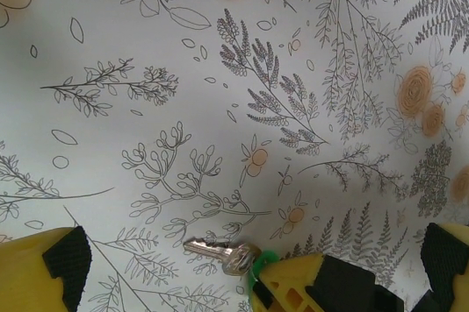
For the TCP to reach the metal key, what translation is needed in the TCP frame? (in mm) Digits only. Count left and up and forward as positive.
8, -100, 84
